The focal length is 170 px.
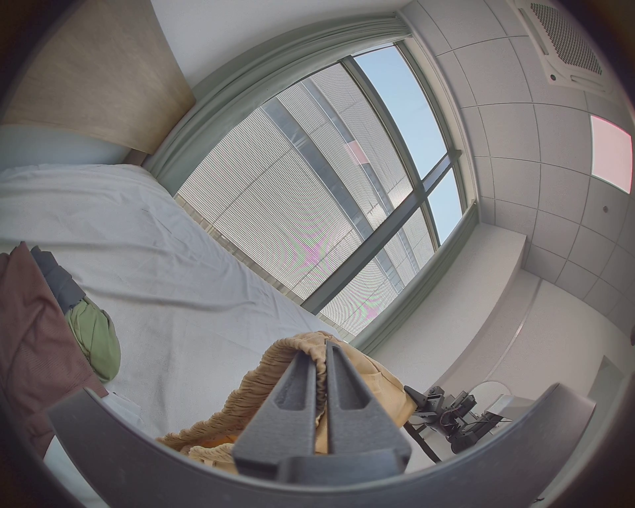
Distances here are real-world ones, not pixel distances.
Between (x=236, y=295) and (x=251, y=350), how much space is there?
0.886 ft

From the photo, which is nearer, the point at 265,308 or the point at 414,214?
the point at 265,308

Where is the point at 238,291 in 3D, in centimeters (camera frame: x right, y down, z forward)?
(-35.4, 16.6, 72.2)

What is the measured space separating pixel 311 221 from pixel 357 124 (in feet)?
2.957

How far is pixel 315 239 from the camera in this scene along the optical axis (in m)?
1.362

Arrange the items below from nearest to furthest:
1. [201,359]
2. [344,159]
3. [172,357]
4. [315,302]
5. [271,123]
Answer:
[172,357]
[201,359]
[271,123]
[344,159]
[315,302]

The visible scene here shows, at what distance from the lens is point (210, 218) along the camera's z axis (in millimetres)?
987

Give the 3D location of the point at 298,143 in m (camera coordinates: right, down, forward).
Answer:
(-0.131, -0.779, 1.068)

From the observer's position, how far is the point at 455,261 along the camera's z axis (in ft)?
6.430

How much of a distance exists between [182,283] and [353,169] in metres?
1.361

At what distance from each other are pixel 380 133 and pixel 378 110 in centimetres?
20.3

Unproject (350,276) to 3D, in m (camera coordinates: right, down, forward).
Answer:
(0.286, 0.191, 1.474)

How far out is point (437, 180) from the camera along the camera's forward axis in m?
1.548

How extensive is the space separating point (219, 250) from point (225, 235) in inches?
9.53

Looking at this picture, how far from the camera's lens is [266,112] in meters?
0.913

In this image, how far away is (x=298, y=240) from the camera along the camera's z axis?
4.289ft

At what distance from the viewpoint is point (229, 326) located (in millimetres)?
490

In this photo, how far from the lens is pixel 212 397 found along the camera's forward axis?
0.253 meters

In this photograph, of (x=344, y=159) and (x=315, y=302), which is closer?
(x=344, y=159)

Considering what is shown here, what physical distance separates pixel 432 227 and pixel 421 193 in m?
0.501

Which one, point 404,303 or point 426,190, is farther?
point 404,303

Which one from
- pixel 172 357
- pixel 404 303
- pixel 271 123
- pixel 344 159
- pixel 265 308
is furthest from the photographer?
pixel 404 303

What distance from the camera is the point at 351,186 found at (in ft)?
4.392
